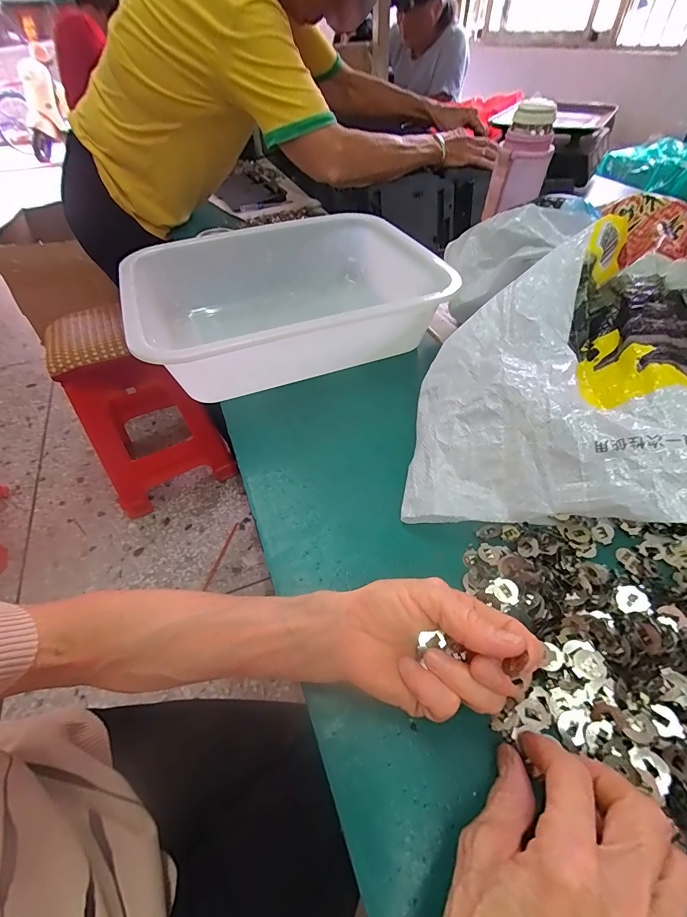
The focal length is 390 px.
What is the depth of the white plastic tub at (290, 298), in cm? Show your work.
Edge pixels: (127, 343), (458, 272)
Physical size ≈ 44.2 cm
Apparent size = √((458 - 127)² + (343 - 272)²) = 339 px
Distance from the camera = focal length · physical size / apparent size = 390 · 44.2 / 339 = 50.8 cm
